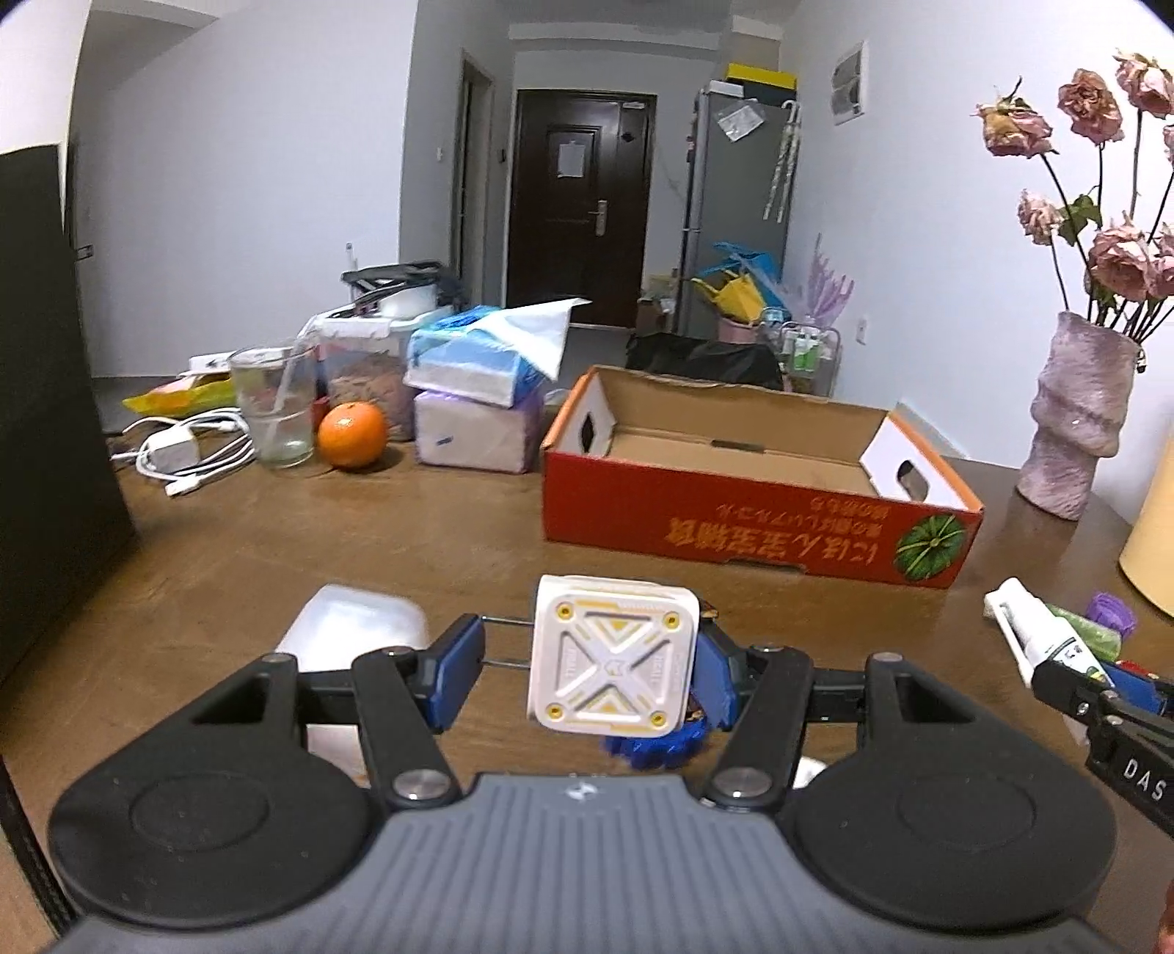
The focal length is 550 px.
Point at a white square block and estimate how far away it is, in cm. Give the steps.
Position in the image: (613, 655)
Edge pixels: (532, 650), (693, 665)
Apparent size = √((693 − 532)² + (665 − 650)²) = 162 px
Actual size ≈ 3.8 cm
Depth = focal length × actual size / apparent size = 550 × 3.8 / 162 = 12.9 cm
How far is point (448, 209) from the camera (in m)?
3.008
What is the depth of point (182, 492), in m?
0.394
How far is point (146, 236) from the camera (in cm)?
228.8
